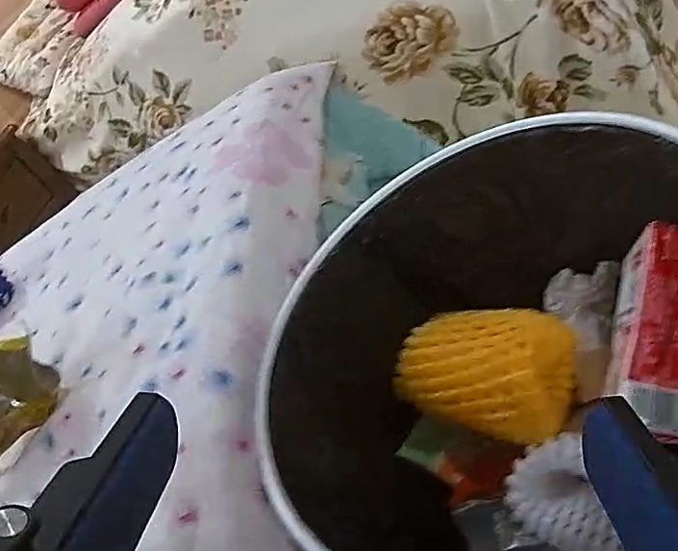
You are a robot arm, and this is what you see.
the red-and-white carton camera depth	20.7 cm
